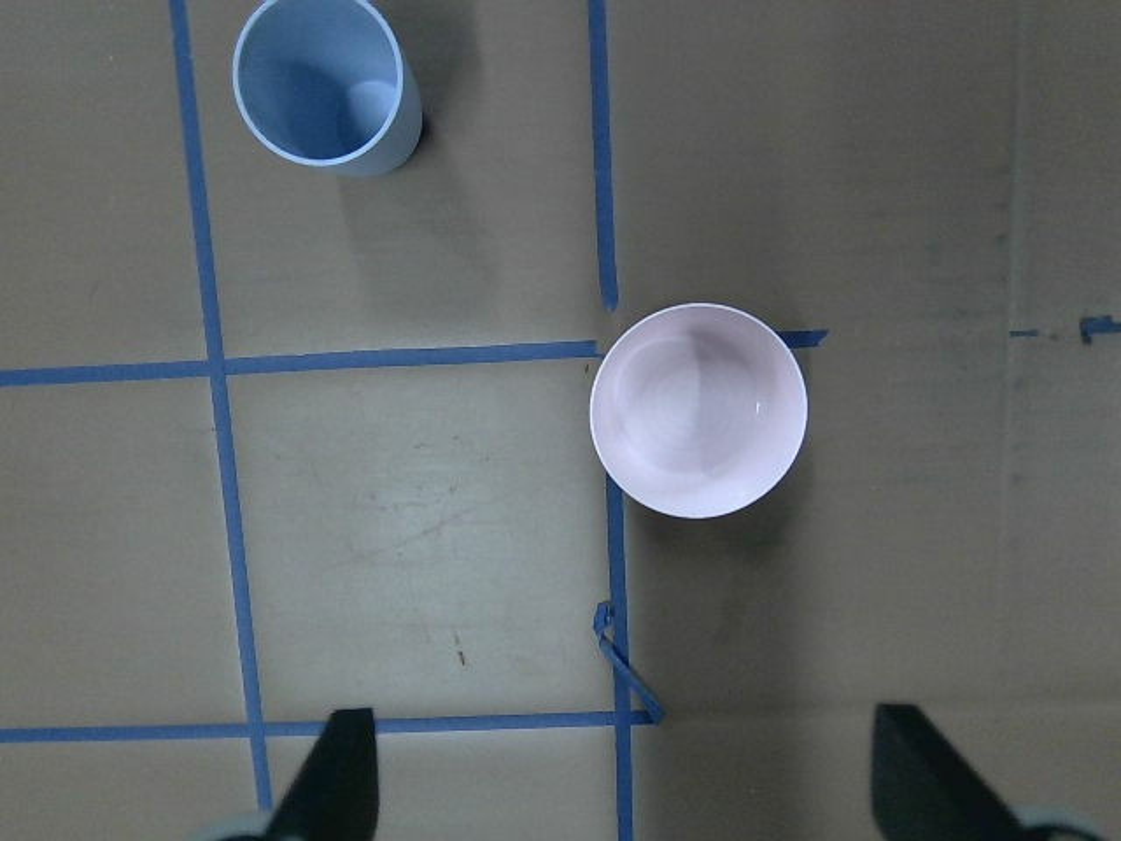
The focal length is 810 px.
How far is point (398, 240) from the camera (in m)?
0.479
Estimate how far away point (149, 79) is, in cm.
46.8
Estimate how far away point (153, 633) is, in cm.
52.1
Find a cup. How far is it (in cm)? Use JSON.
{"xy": [324, 86], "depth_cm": 44.7}
